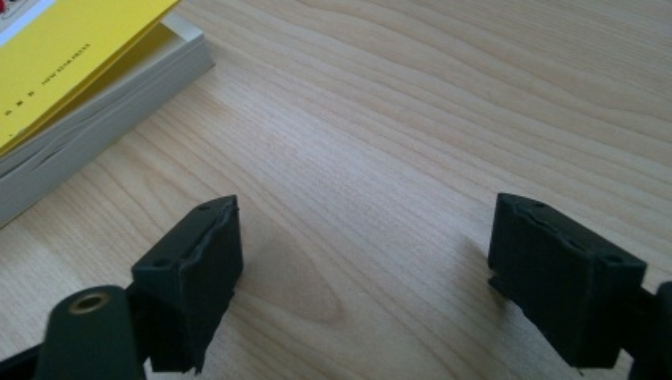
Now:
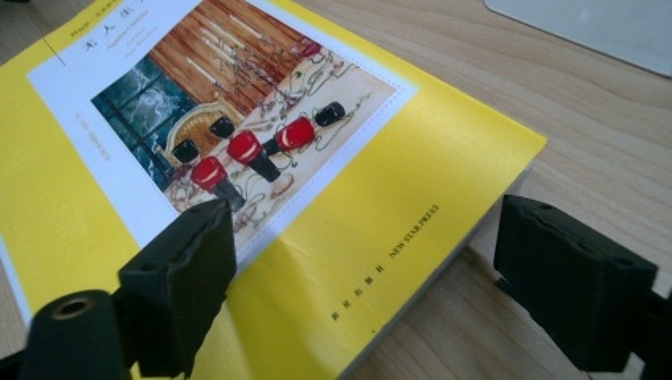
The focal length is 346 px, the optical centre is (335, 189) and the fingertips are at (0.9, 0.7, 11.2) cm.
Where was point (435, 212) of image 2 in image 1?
[86, 49]
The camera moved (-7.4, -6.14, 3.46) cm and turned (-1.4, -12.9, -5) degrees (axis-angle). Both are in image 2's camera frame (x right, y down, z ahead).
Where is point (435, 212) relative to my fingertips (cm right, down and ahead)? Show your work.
In image 1: (86, 49)
Lens distortion: small
Corrected for the turn = (86, 49) rotated by (1.4, 12.9, 5) degrees = (199, 40)
Shift in x = 199 - 435 = -236 px
Pixels from centre = 199 - 335 = -136 px
Depth = (focal length * move right - pixels from centre * move ahead) / shift = (346 * (-7.4) - (-136) * 3.46) / (-236) = (-2560.4 - (-470.56)) / (-236) = -2089.84 / (-236) = 8.9 cm
Right of the camera = (x - centre x) * depth / focal length = (435 - 335) * 8.9 / 346 = 2.6 cm
Down from the camera = (y - centre y) * depth / focal length = (212 - 189) * 8.9 / 346 = 0.6 cm
Offset = (right, down, depth) - fingertips = (2.6, 0.6, 8.9) - (0.9, 0.7, 11.2) = (1.7, -0.1, -2.3) cm
Would the fingertips close on that exact spot? yes
